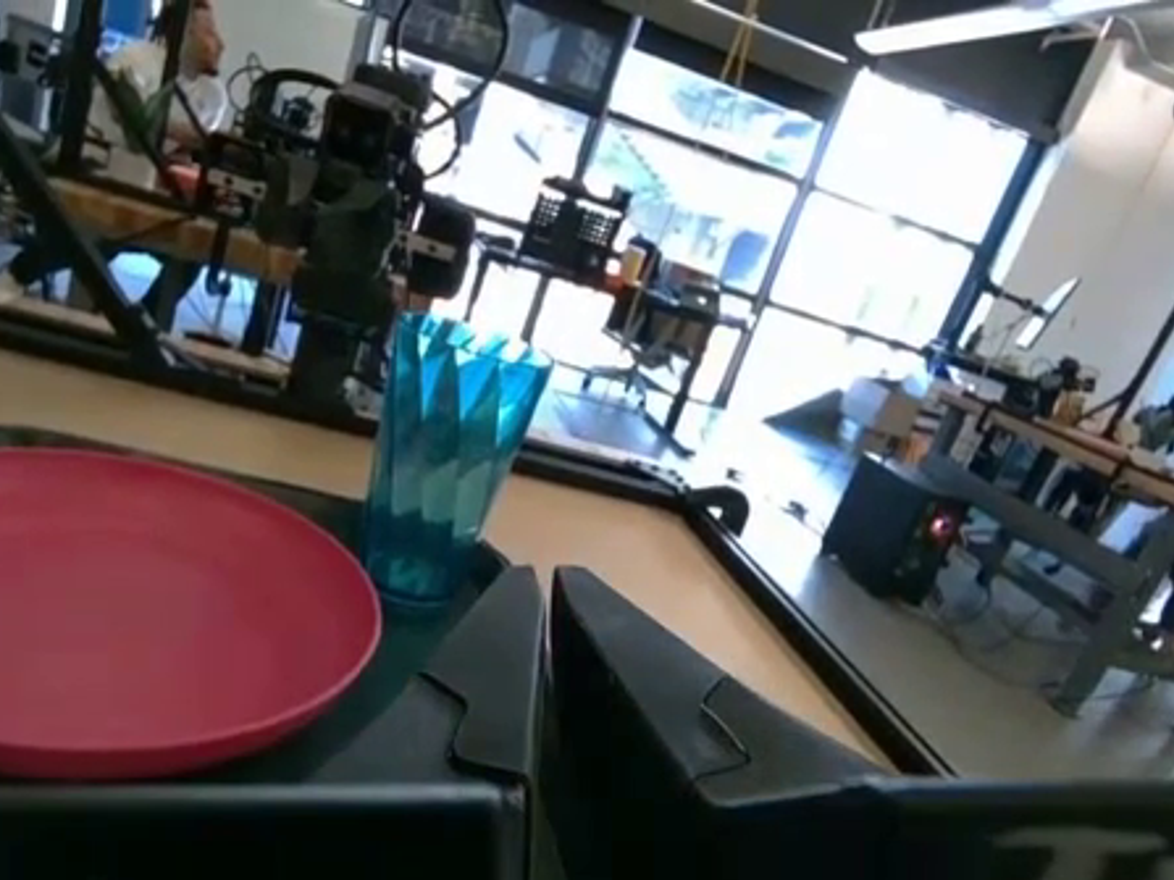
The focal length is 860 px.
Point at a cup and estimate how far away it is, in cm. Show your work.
Pixel: (466, 376)
Endpoints: (376, 453), (505, 475)
Apparent size = sqrt((505 - 376)^2 + (475 - 453)^2) = 131 px
True size: about 7.2 cm
Distance from the camera = focal length * true size / apparent size = 860 * 7.2 / 131 = 47.3 cm
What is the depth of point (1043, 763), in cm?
264.1
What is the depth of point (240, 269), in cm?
166.8
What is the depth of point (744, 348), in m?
5.18
